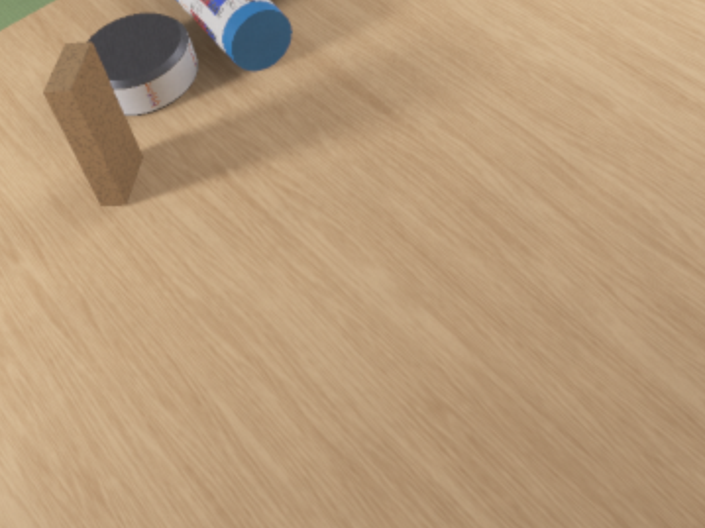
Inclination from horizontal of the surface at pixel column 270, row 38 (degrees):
90
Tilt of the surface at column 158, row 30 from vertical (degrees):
90
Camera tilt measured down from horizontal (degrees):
49
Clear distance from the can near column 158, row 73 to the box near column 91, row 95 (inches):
1.6
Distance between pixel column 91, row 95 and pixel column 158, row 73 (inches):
3.8
